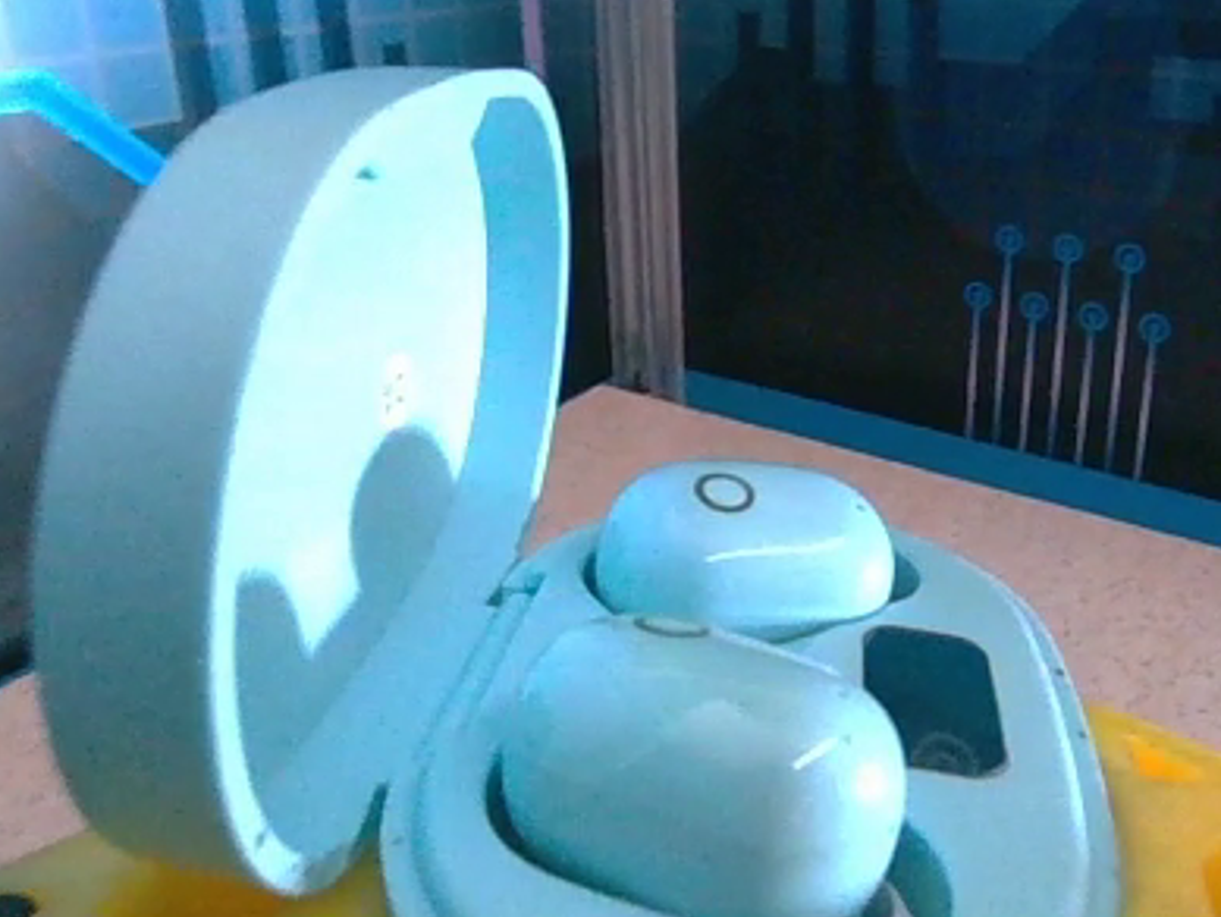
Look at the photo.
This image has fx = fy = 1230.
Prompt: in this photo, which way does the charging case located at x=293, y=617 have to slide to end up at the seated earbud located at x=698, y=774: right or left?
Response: Right.

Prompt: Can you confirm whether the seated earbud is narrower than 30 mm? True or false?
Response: True.

